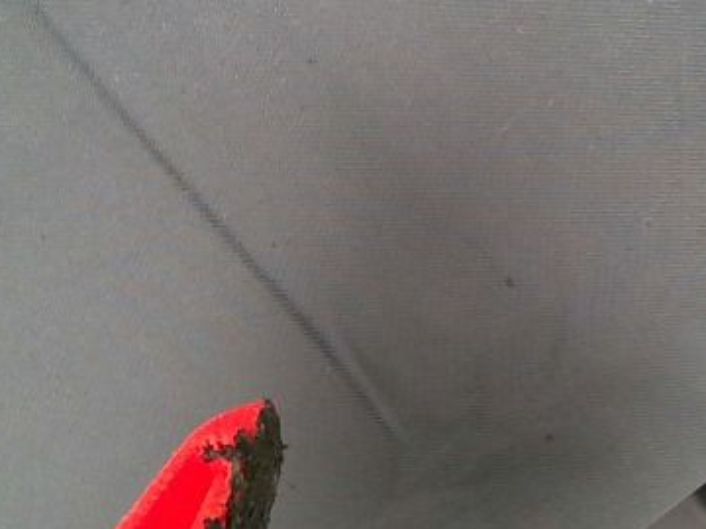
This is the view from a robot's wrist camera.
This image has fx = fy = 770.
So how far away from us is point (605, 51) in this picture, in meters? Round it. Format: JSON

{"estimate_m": 0.18}

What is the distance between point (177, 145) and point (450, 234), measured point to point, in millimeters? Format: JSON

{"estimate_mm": 69}

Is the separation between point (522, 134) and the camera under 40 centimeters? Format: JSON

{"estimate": true}

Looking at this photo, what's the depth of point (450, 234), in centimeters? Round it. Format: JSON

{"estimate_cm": 19}

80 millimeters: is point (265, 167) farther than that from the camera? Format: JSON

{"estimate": true}

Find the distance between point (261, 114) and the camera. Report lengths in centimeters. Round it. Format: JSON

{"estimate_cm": 18}

